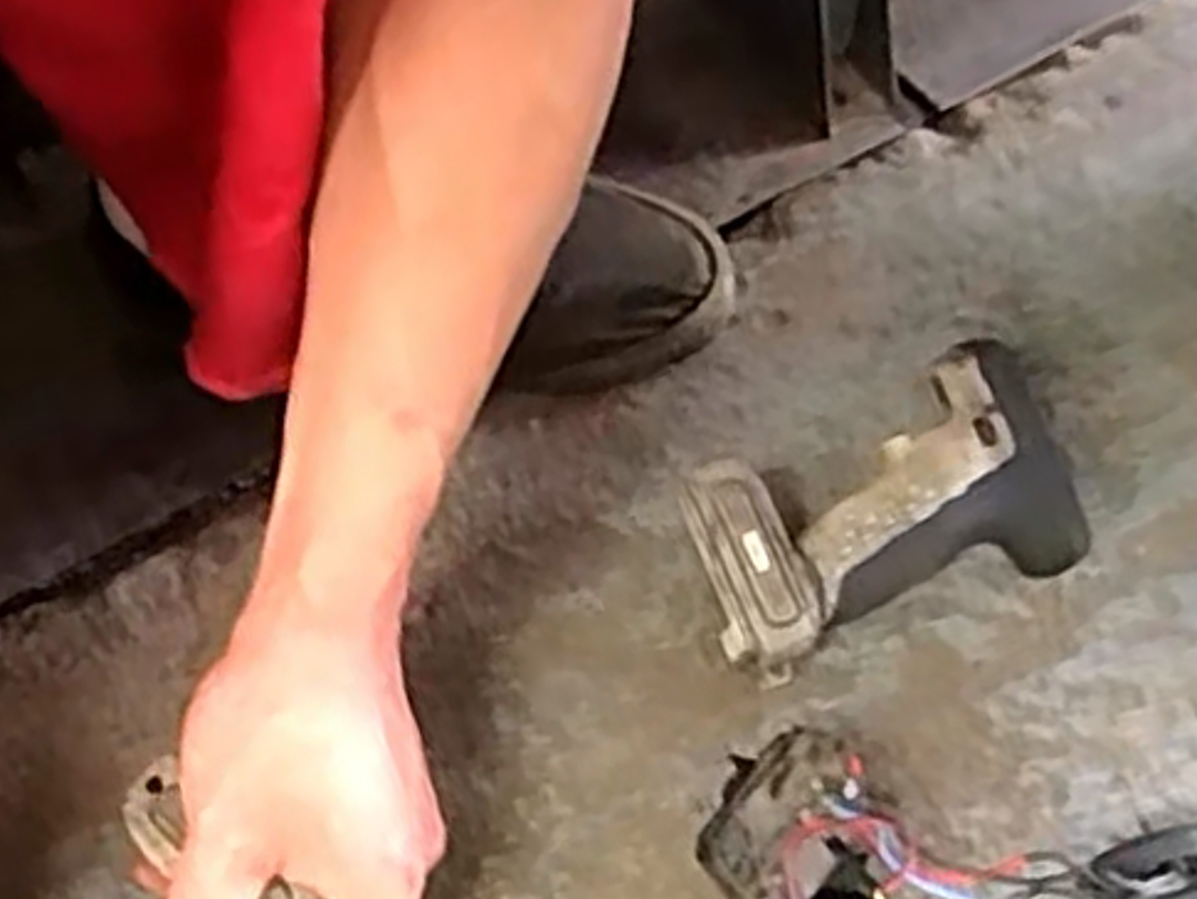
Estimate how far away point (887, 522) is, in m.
0.570
